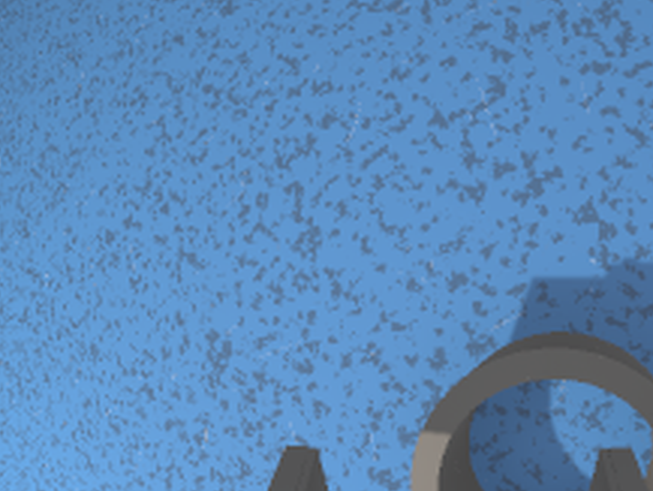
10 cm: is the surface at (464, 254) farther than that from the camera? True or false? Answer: true
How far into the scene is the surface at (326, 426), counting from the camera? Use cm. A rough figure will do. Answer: roughly 23 cm
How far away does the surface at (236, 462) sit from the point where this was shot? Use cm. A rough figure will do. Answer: roughly 25 cm
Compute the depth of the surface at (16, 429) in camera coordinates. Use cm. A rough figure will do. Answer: roughly 36 cm
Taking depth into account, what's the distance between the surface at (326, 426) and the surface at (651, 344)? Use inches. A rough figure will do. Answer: roughly 6 in
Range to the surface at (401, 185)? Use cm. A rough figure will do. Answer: roughly 21 cm
